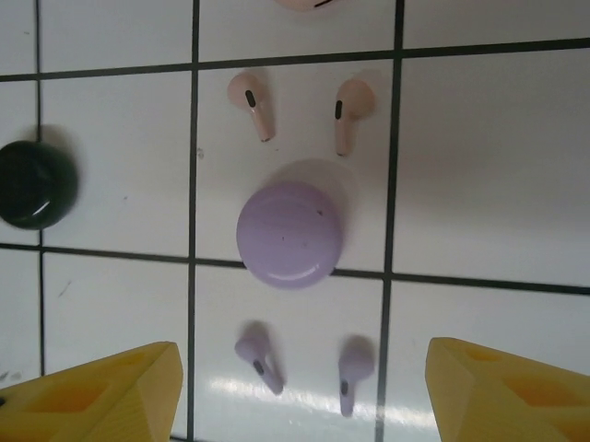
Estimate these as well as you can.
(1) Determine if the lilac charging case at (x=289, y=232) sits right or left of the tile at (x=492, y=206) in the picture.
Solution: left
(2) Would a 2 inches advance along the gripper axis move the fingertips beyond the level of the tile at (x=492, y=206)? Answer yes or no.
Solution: No.
